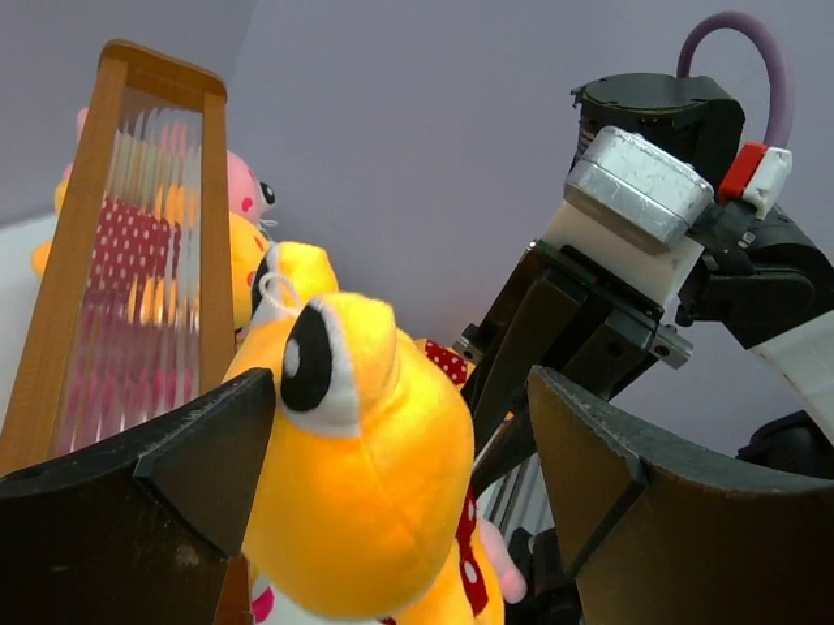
If the arm reached for the image centre instead of the pink stuffed toy at [250, 195], which way would it be off from the pink stuffed toy at [250, 195], right or left?
Right

With +z pointing forward from the camera, does the pink stuffed toy at [250, 195] have the greater z coordinate compared with the yellow-orange stuffed toy at [362, 530]?
Yes

Which edge of the pink stuffed toy at [250, 195], right or left as the camera sees it, should a person grab to hold it at the end nearest the gripper?
Right

Is the claim 'the yellow-orange stuffed toy at [362, 530] is nearer the camera than the pink stuffed toy at [250, 195]' false?
No

If the picture were mirrored top-to-bottom, would the pink stuffed toy at [250, 195] then sit nearer the top edge than the yellow-orange stuffed toy at [362, 530]?
No

